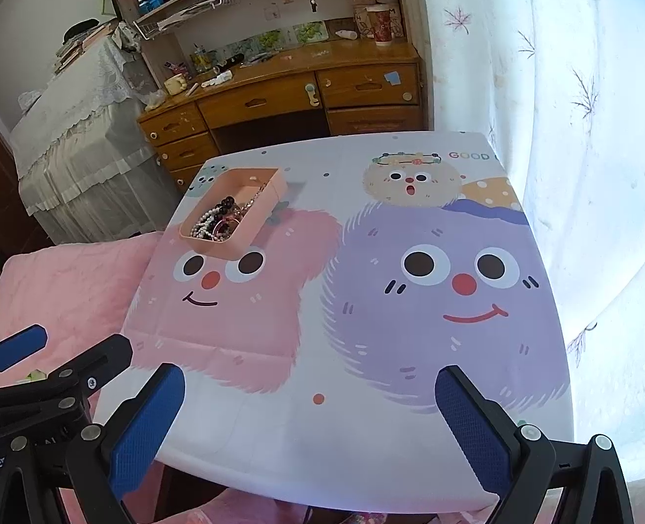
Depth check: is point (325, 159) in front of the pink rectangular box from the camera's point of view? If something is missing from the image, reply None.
no
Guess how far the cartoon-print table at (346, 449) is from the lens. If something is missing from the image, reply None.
Somewhere near 27.9 cm.
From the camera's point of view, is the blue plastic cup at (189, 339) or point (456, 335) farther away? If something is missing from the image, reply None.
None
